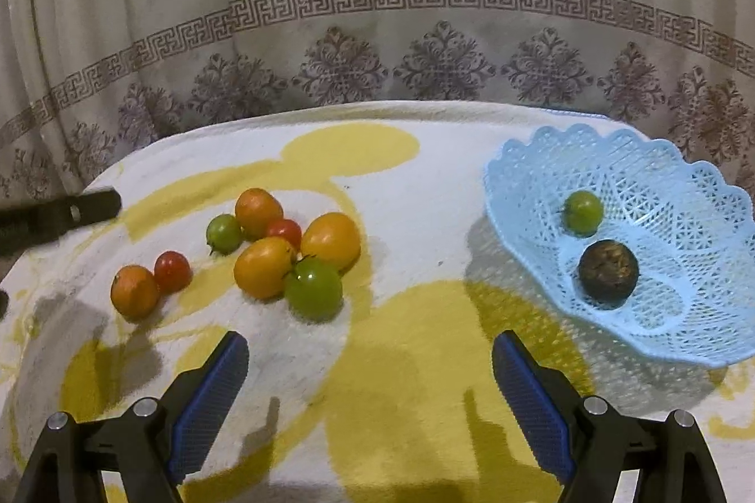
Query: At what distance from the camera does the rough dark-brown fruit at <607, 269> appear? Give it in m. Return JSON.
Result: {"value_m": 0.158}
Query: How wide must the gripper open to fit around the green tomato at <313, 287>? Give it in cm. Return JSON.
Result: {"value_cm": 3.2}
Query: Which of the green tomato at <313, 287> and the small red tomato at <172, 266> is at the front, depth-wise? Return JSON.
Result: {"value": "green tomato"}
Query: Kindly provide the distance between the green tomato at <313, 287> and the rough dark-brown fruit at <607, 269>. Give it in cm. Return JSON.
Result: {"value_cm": 16.4}
